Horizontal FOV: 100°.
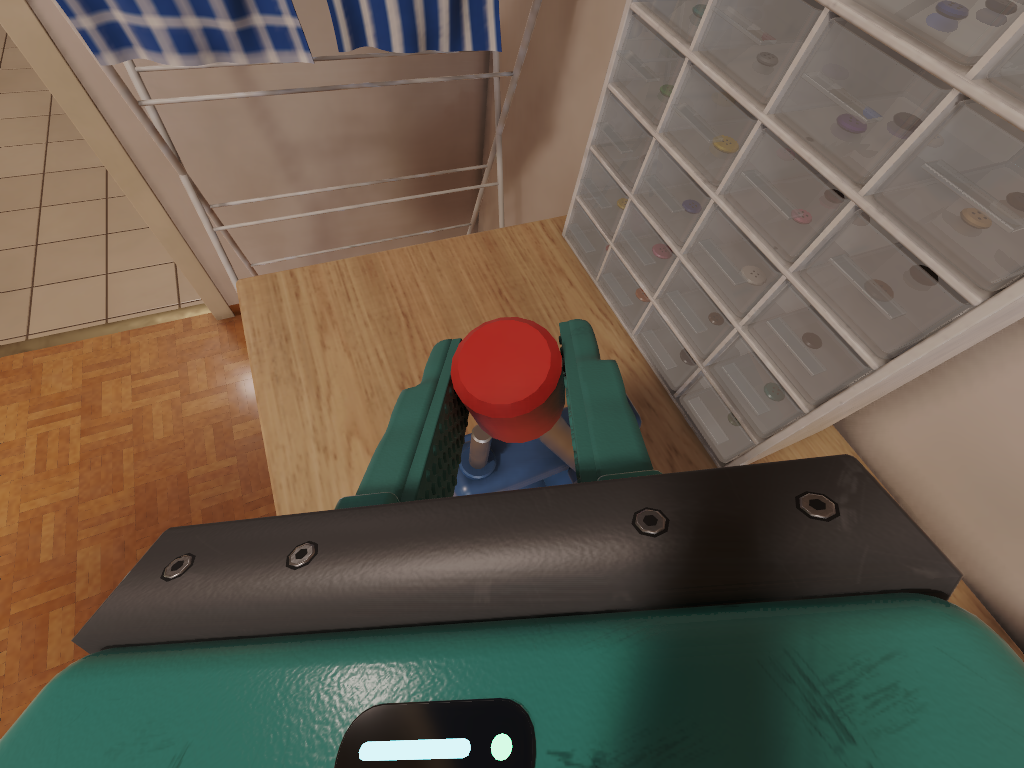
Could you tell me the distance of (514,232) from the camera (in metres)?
0.638

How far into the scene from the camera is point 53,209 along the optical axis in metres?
1.552

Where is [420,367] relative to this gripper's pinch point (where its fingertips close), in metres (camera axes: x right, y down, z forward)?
(-0.107, -0.009, 0.349)

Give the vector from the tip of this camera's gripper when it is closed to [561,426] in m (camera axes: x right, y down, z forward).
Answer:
(0.019, 0.028, 0.024)

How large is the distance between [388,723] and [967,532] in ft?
2.069

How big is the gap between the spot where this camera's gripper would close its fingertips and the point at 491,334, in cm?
3.0

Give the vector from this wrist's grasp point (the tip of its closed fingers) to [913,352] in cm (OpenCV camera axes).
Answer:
(25.8, -1.0, 12.7)

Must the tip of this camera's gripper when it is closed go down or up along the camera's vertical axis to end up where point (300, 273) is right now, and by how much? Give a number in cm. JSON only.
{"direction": "up", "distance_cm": 13.0}

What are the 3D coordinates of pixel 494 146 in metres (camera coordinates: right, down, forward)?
(-0.039, -0.528, 0.961)

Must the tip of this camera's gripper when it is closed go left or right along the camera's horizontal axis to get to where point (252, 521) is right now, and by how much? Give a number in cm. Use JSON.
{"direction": "left", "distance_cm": 4.4}

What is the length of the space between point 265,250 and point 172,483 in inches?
27.11

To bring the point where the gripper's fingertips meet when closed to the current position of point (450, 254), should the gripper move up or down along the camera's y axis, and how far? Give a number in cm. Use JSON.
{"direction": "up", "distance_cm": 16.9}

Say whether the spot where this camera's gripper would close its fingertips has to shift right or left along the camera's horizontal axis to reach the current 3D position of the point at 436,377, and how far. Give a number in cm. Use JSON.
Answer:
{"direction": "left", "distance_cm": 2.3}

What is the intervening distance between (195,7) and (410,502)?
626 millimetres

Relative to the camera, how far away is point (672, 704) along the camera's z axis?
4.0 cm

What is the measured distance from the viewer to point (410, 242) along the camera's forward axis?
1.464 m

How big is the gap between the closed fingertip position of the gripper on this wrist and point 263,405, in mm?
401

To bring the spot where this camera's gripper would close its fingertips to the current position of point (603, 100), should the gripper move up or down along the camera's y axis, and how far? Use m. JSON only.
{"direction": "up", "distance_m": 0.304}

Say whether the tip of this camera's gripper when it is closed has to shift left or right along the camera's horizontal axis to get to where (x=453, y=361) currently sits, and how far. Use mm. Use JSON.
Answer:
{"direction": "left", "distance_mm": 18}

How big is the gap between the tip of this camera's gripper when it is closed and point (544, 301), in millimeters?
438
